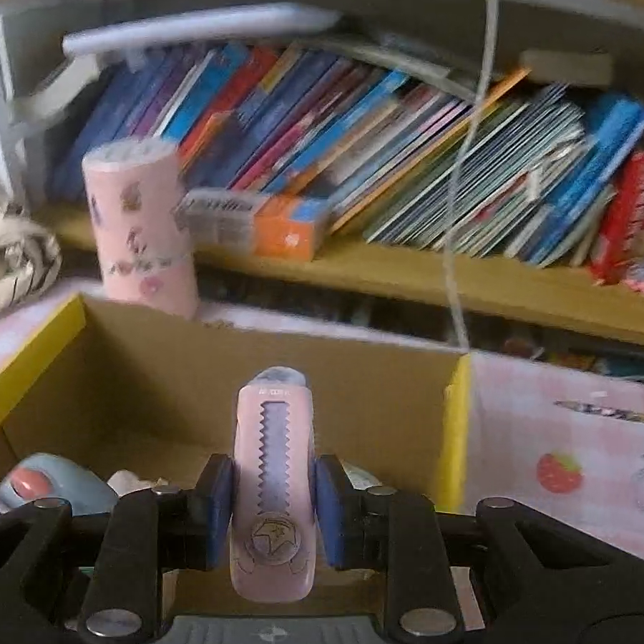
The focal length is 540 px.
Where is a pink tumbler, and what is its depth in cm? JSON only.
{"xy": [134, 188], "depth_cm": 40.5}
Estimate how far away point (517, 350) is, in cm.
54.8
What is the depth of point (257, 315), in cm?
50.8
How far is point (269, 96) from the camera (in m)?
0.485
